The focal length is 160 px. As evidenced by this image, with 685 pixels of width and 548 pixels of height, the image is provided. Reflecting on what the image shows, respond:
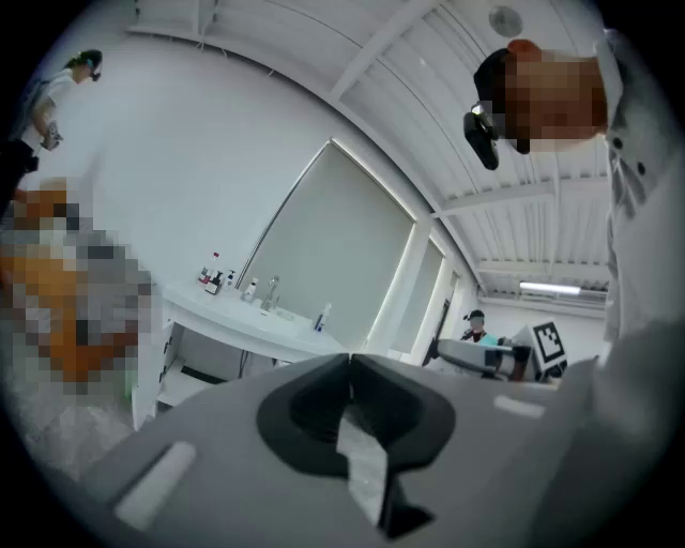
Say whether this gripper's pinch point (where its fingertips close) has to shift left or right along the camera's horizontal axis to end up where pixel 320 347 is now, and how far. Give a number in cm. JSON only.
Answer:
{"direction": "left", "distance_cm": 13.3}

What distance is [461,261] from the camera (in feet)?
8.675

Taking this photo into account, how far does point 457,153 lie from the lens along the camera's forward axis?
125.0 centimetres

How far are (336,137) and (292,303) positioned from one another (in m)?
1.684

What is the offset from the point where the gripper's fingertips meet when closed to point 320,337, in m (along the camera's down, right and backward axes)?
(0.368, -0.166, -0.909)

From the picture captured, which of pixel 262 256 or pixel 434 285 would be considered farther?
pixel 434 285

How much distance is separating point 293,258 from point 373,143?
4.997ft

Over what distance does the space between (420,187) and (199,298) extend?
2.275m

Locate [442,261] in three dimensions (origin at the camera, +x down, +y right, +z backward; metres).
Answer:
(-0.217, 1.720, -2.586)

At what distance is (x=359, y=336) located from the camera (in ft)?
5.813

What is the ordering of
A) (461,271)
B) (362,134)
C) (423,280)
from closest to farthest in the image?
1. (362,134)
2. (423,280)
3. (461,271)

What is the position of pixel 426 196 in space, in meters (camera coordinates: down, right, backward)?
(-0.978, 1.029, -1.793)

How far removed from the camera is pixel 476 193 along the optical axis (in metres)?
1.557

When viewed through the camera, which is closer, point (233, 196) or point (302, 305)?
point (233, 196)

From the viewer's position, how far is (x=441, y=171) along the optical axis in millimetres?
1566

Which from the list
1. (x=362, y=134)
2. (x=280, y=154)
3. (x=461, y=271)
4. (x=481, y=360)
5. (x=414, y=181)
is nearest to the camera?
(x=481, y=360)

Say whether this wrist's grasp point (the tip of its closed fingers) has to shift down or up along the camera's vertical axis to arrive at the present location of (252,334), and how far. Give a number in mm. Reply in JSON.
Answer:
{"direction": "down", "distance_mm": 212}

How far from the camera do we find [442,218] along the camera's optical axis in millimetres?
2006

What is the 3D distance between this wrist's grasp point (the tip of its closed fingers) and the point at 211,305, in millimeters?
821

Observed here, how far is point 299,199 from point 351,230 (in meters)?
0.595

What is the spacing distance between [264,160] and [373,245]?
1318 mm

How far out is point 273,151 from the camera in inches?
40.47

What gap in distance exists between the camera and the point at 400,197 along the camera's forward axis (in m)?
1.833

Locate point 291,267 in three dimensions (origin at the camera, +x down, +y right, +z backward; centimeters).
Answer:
(-6.0, -45.4, -134.6)

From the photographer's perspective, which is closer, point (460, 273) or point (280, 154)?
point (280, 154)

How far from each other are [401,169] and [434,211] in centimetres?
81.7

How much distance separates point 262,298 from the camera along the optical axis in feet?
4.070
